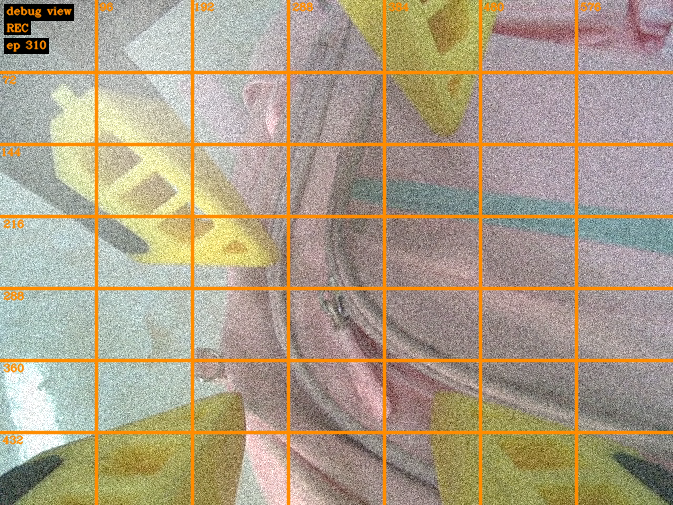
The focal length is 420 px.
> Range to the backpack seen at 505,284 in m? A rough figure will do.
0.12
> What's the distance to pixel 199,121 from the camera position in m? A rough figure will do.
0.26
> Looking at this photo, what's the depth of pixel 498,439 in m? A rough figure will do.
0.07
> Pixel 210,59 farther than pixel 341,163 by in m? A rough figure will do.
0.15
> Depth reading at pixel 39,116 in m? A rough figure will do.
0.08
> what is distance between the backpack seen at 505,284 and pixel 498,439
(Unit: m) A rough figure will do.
0.06
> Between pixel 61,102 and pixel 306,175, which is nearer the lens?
pixel 61,102
